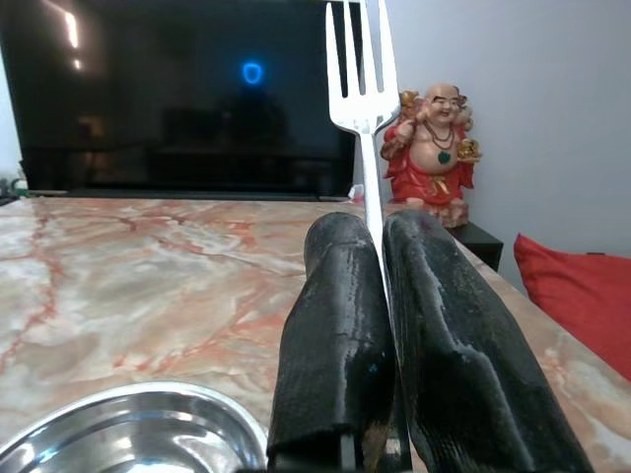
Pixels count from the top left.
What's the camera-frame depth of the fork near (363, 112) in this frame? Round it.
13 centimeters
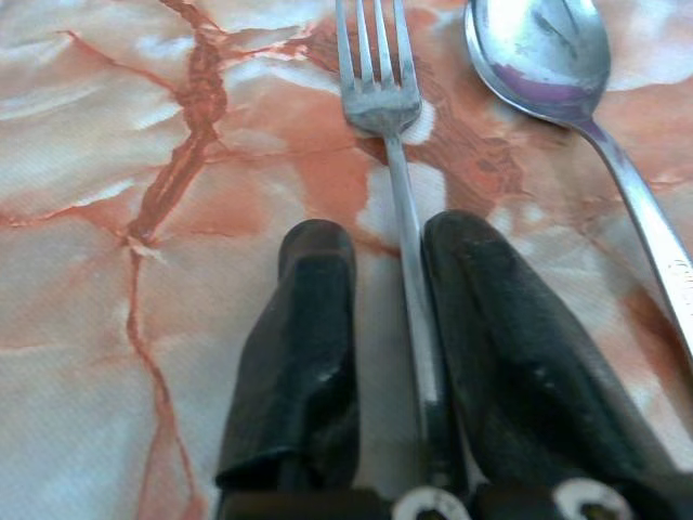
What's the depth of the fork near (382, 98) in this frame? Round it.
13 centimeters
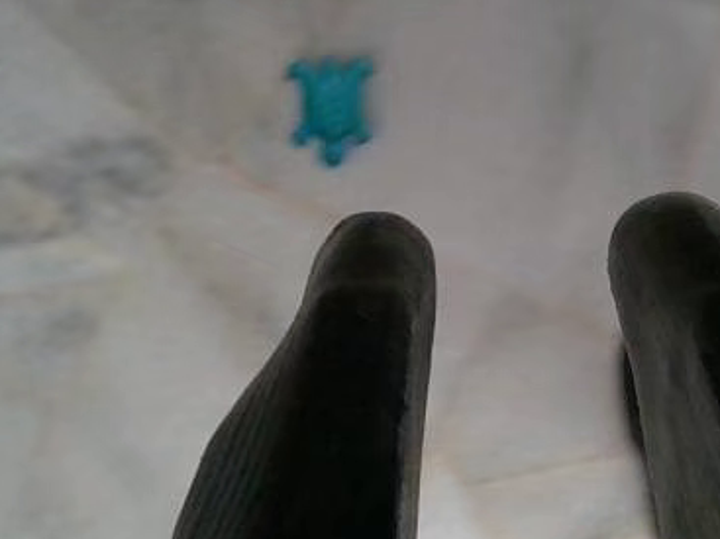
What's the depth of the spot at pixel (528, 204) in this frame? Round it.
64 centimeters
